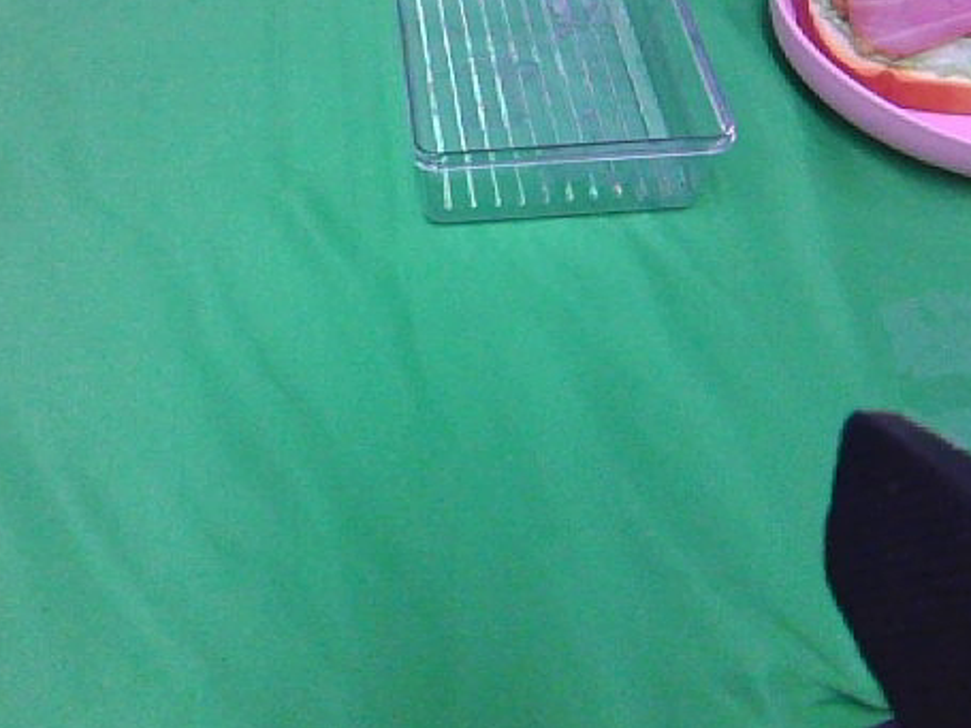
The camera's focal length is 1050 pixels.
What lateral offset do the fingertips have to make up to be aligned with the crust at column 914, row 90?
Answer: 239 millimeters right or so.
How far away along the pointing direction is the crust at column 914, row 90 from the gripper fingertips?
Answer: 370 millimeters forward.
